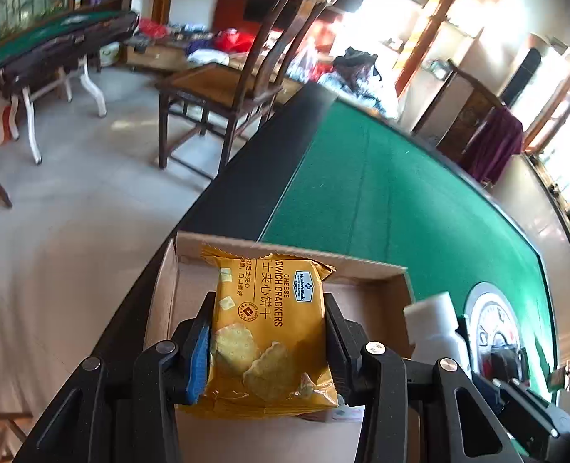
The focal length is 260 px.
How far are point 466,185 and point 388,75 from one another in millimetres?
1605

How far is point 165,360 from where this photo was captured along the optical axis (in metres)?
0.07

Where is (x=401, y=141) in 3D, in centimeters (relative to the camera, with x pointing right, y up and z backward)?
(25.4, 19.4, -49.1)

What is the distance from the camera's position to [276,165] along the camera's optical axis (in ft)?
0.99

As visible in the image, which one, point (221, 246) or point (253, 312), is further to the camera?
point (221, 246)

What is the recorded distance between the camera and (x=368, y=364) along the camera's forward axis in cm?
7.3

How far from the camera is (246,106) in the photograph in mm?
895

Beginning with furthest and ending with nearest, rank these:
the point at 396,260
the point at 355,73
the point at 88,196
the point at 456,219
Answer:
the point at 355,73, the point at 88,196, the point at 456,219, the point at 396,260

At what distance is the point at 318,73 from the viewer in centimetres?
155.4

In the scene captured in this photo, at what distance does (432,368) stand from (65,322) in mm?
1112

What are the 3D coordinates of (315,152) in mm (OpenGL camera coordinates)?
(45, 112, -352)

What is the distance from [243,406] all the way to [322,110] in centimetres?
46.6

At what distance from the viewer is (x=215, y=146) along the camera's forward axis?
1.42m

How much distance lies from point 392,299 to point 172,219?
1065mm

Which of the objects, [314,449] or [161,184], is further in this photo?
[161,184]

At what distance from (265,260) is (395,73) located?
7.069 ft

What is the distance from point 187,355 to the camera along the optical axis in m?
0.07

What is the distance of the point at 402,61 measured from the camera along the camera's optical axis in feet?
5.01

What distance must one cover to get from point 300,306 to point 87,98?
7.559ft

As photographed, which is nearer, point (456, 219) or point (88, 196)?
point (456, 219)

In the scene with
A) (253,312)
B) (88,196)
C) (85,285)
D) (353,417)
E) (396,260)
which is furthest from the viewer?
(88,196)

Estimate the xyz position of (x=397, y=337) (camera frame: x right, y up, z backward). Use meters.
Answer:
(0.100, -0.092, -0.197)

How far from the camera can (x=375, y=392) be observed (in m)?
0.06
